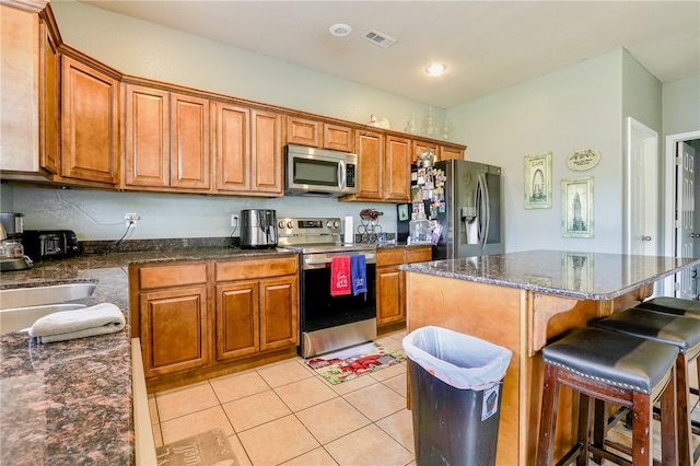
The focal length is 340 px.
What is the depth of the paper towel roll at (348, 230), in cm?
368.4
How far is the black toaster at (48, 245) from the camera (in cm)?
220.9
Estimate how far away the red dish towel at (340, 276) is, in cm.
299.2
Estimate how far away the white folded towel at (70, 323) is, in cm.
89.2
